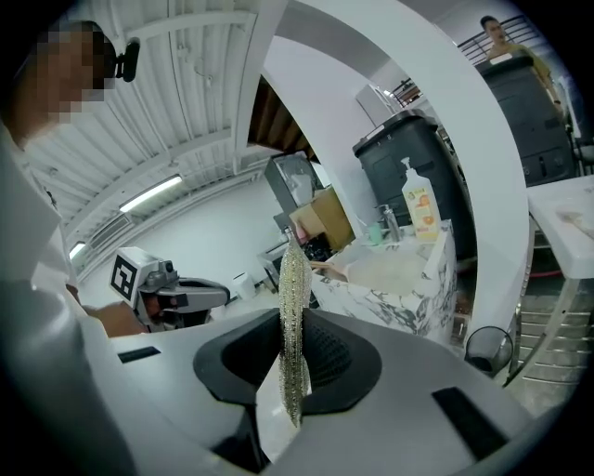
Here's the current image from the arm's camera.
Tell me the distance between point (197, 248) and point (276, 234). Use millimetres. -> approx. 1886 millimetres
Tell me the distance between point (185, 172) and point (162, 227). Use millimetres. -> approx. 1425 millimetres
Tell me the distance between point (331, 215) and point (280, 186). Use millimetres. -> approx. 1107 millimetres
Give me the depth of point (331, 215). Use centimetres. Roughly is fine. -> approx. 114 centimetres
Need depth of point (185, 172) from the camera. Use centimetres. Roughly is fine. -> approx. 216 centimetres
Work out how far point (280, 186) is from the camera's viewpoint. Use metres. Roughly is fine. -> approx. 1.95 metres
